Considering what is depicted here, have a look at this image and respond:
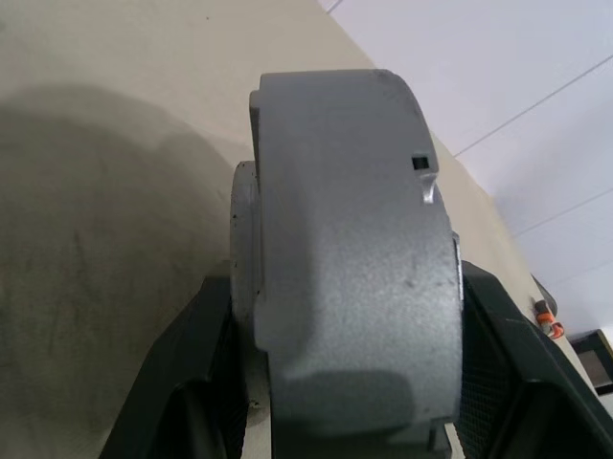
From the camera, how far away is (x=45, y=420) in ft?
0.25

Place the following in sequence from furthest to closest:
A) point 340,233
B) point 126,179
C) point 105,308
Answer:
point 126,179 → point 105,308 → point 340,233

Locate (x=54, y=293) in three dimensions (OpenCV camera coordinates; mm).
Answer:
(-59, 15, 88)

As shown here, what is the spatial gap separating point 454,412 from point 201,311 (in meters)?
0.05

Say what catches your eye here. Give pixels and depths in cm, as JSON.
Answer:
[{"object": "motor housing", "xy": [350, 258], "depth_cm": 6.0}]

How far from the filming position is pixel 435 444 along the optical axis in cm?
6.2

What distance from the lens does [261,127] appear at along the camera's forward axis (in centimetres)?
6.8

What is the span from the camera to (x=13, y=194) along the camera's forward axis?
0.09 meters

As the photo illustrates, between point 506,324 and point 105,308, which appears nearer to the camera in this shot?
point 506,324

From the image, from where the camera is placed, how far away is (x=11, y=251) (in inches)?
3.37

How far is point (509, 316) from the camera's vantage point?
6.7cm

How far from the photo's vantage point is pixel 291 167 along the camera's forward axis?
0.210 ft

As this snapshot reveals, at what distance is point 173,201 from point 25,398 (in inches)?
2.83

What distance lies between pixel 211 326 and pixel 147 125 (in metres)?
0.10

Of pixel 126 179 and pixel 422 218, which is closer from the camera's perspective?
pixel 422 218

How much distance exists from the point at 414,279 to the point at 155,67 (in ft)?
0.51

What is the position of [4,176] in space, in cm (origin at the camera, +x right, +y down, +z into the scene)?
(-7.5, -1.4, 9.3)

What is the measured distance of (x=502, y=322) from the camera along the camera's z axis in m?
0.07
